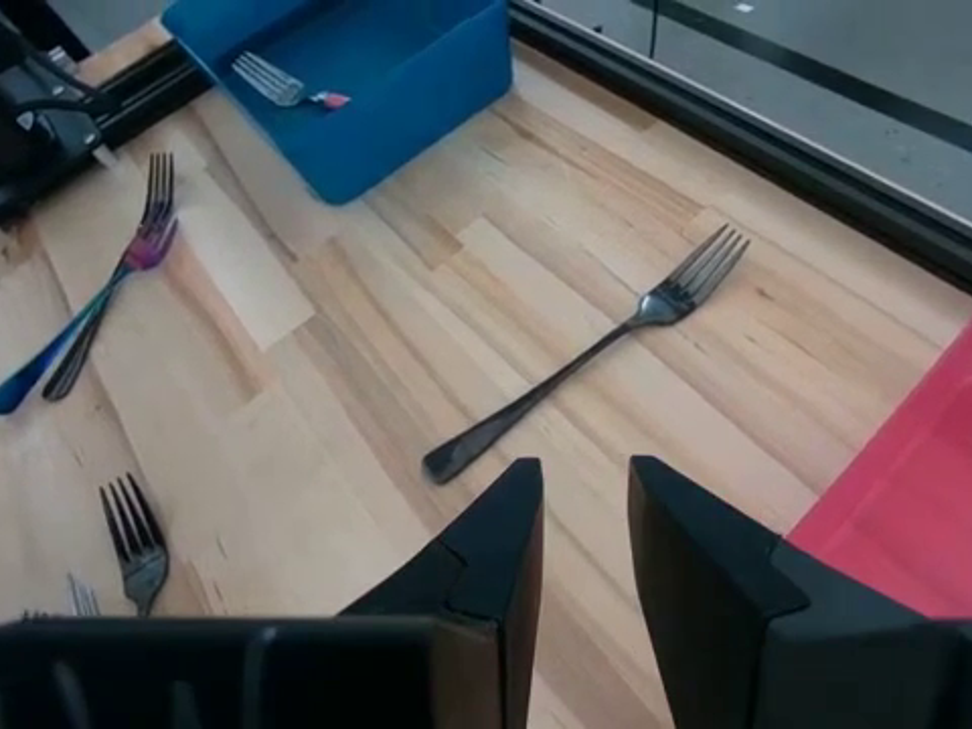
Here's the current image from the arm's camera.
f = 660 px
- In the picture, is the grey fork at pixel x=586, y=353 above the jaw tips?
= yes
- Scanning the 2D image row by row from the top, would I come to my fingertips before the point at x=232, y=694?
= yes
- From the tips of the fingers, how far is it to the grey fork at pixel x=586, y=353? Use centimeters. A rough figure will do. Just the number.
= 24
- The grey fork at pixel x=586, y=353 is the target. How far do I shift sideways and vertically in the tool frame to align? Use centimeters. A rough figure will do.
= 2 right / 6 down
